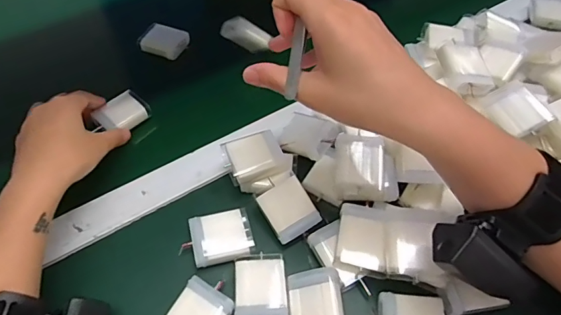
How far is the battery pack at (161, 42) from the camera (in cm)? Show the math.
Endpoints: (142, 35), (185, 49)
True size ≈ 5.8 cm
Apparent size = √((185 − 142)² + (49 − 35)²) = 45 px
Focal length ≈ 440 px
Depth = focal length × true size / apparent size = 440 × 5.8 / 45 = 56.7 cm
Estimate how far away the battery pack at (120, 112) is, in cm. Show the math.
Endpoints: (96, 129), (142, 100)
True size ≈ 5.9 cm
Apparent size = √((142 − 96)² + (129 − 100)²) = 54 px
Depth = focal length × true size / apparent size = 440 × 5.9 / 54 = 48.1 cm
